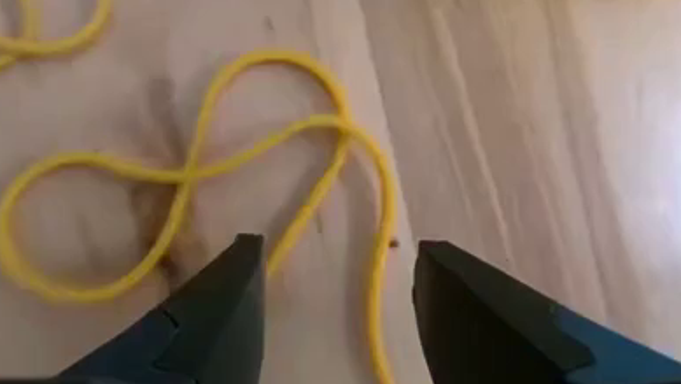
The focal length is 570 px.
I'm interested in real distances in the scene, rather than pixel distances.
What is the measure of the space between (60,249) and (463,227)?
83mm

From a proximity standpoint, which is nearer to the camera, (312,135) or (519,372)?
(519,372)

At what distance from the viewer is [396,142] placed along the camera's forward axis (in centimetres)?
12.3

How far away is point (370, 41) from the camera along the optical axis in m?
0.123

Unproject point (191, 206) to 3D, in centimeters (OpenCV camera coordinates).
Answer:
(-3.0, 0.3, 11.2)

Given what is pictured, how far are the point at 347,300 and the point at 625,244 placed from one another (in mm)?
68

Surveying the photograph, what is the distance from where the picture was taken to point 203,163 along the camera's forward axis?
113 mm

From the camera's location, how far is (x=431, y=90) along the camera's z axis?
4.96 inches

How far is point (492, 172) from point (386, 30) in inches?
1.55

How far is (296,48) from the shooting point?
4.66 inches

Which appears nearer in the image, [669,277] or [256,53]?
[256,53]

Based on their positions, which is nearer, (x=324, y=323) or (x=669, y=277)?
(x=324, y=323)

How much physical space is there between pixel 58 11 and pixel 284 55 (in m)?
0.046

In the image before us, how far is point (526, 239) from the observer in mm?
131

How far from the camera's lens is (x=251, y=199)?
115mm

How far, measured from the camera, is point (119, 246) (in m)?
0.108

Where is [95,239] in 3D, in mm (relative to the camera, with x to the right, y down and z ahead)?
(-47, 9, 106)
